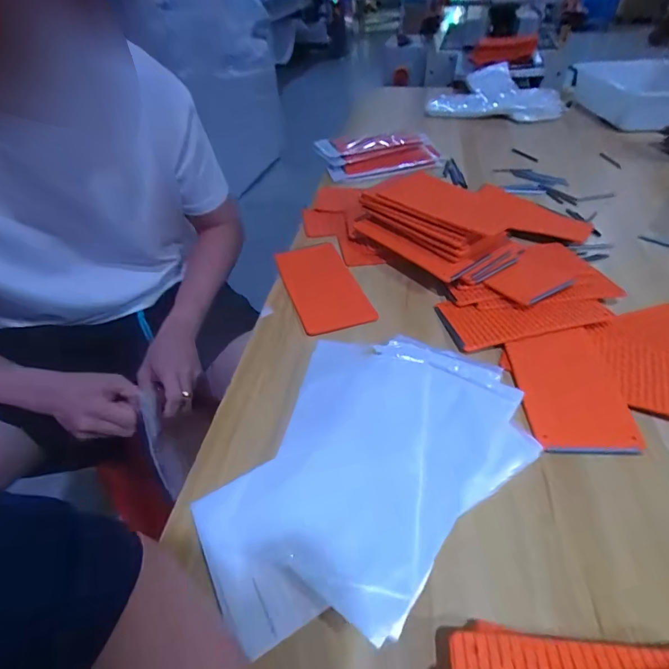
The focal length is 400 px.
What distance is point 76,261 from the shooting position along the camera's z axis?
0.57 meters

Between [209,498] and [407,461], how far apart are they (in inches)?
7.00

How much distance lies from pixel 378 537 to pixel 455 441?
0.11 m

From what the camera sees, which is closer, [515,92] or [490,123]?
[490,123]

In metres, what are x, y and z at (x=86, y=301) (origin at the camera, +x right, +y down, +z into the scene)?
(-0.371, -0.049, 0.592)

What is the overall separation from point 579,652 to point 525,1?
253.7 cm

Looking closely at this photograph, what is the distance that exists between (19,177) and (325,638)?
0.58m

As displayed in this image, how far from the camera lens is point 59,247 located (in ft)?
1.79

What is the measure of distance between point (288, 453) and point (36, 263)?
444 millimetres

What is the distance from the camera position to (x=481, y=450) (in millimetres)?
354

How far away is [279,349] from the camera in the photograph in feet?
1.57

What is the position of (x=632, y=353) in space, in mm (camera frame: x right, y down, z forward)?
(341, 22, 452)

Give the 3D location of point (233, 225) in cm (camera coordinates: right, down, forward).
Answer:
(-17.3, -18.7, 68.0)

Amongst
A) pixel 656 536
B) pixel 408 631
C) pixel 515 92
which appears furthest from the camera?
pixel 515 92

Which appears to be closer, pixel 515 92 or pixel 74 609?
pixel 74 609

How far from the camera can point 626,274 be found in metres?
0.60

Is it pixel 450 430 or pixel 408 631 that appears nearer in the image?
pixel 408 631

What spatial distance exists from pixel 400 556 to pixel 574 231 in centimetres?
62.1

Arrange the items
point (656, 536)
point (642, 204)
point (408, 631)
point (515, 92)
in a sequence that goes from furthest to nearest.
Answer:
point (515, 92) > point (642, 204) > point (656, 536) > point (408, 631)

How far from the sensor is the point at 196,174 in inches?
24.54

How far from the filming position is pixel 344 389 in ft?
1.37

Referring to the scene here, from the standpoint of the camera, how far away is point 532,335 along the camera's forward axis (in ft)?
1.56

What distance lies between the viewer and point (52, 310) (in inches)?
22.79
